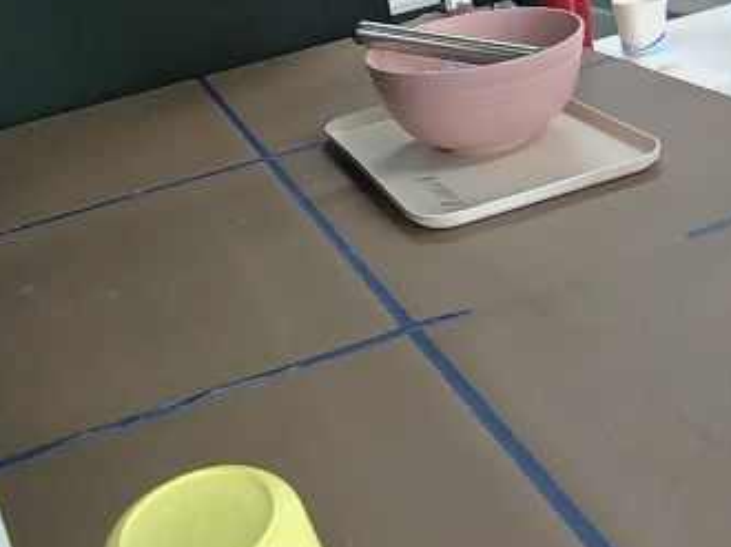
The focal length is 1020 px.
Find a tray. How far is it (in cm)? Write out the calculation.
Pixel: (444, 189)
Edges: (363, 168), (655, 159)
Size in the image = √((655 − 363)² + (168 − 159)²) = 292 px
Actual size ≈ 25.8 cm
Distance from the camera = focal length × actual size / size in the image = 1020 × 25.8 / 292 = 90.1 cm
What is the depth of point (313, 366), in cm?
64.6
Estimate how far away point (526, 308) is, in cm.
66.0
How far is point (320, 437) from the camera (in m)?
0.573
